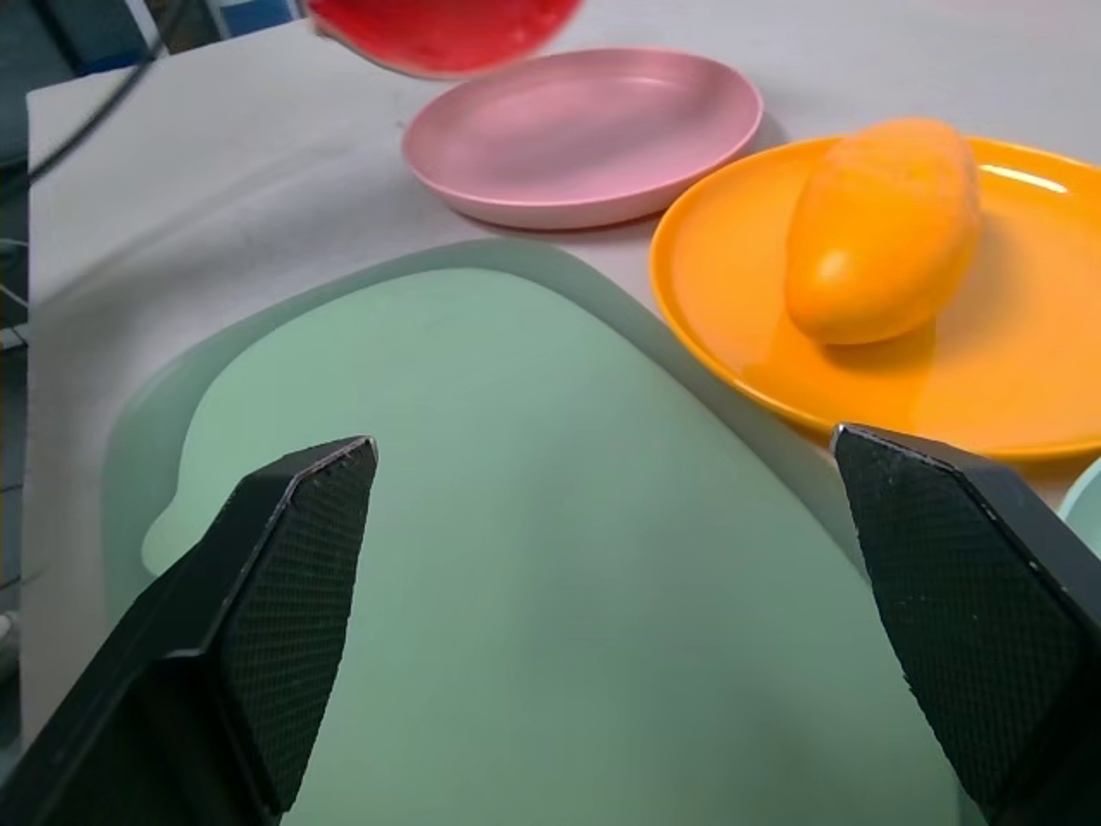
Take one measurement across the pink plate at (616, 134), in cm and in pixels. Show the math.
True span ≈ 18.4 cm
Edge pixels: (408, 161), (761, 117)
Span in the image = √((761 − 408)² + (161 − 117)²) = 356 px
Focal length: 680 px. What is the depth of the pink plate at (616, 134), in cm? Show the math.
Distance from the camera = focal length × true span ÷ span in the image = 680 × 18.4 ÷ 356 = 35.1 cm
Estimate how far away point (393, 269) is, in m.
0.318
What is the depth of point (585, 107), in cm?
40.5
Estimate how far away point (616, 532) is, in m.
0.203
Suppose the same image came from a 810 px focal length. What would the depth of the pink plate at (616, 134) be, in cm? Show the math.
Distance from the camera = focal length × true span ÷ span in the image = 810 × 18.4 ÷ 356 = 41.9 cm
